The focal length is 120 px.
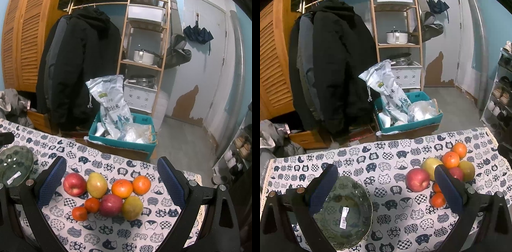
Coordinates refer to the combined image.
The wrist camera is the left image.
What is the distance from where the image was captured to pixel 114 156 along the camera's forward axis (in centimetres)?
45.0

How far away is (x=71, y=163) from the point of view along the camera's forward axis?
394 millimetres

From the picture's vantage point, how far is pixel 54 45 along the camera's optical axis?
0.490 m

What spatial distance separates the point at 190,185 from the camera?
71 millimetres

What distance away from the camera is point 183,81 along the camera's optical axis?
1.383 meters

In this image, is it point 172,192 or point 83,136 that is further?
point 83,136

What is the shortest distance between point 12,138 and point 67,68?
556mm

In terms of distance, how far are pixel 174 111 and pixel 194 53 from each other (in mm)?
888

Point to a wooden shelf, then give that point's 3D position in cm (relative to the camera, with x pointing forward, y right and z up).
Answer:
(141, 64), at (70.7, 11.2, 39.6)

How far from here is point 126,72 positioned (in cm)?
99.6

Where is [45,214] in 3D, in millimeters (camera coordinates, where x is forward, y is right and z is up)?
(215, -221, -261)

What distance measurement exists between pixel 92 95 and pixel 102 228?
564mm

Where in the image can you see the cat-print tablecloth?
(97, 232)

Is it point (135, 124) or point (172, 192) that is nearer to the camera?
point (172, 192)

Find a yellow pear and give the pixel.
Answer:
(97, 185)

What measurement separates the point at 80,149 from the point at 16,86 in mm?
999

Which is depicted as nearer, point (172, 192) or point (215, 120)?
point (172, 192)

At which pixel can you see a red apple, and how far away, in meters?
[74,184], 0.287 meters

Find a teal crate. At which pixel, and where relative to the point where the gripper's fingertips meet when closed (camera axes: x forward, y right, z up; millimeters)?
(123, 142), offset (453, 1, -46)

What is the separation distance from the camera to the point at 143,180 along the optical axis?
0.349m

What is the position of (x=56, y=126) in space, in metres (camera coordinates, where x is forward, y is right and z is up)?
(0.965, -0.629, -0.005)

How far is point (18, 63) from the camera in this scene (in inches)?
23.68
